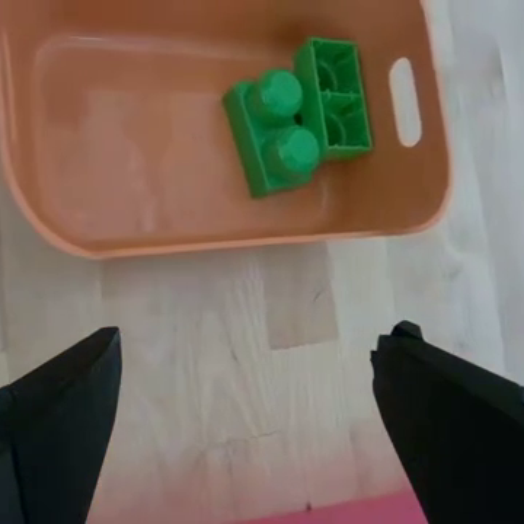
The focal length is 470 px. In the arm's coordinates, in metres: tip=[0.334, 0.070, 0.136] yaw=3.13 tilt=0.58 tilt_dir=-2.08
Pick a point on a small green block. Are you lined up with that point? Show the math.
Small green block: pixel (277, 146)
Where the gripper would land: (134, 335)
Gap right in the picture ≈ 0.066 m
Gap up in the picture ≈ 0.097 m
Picture right, in the arm's axes = (cos(yaw), sin(yaw)) = (cos(3.13), sin(3.13)) = (-1.000, 0.012)
Picture up, in the arm's axes = (-sin(yaw), cos(yaw)) = (-0.012, -1.000)
Move = gap right × picture right + gap up × picture up = 0.066 × (-1.000, 0.012) + 0.097 × (-0.012, -1.000) = (-0.067, -0.096) m
Target = tip + move = (0.334, 0.070) + (-0.067, -0.096) = (0.267, -0.026) m
Distance to move = √((-0.067)² + (-0.096)²) = 0.117 m
Lined up (within 0.02 m)? 0.117 ≥ 0.02, so no
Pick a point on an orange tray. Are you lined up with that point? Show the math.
Orange tray: pixel (115, 72)
Where the gripper would land: (134, 335)
Gap right in the picture ≈ -0.015 m
Gap up in the picture ≈ 0.140 m
Picture right, in the arm's axes = (cos(yaw), sin(yaw)) = (cos(3.13), sin(3.13)) = (-1.000, 0.012)
Picture up, in the arm's axes = (-sin(yaw), cos(yaw)) = (-0.012, -1.000)
Move = gap right × picture right + gap up × picture up = -0.015 × (-1.000, 0.012) + 0.140 × (-0.012, -1.000) = (0.013, -0.140) m
Target = tip + move = (0.334, 0.070) + (0.013, -0.140) = (0.347, -0.070) m
Distance to move = √(0.013² + (-0.140)²) = 0.141 m
Lined up (within 0.02 m)? 0.141 ≥ 0.02, so no
